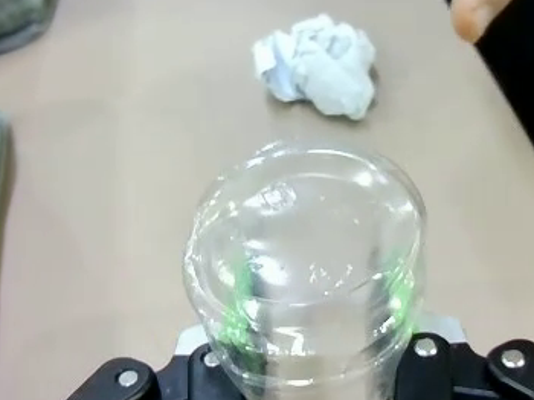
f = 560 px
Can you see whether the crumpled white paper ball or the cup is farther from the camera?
the crumpled white paper ball
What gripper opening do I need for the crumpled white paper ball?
4.3 centimeters
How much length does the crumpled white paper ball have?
6.4 centimeters
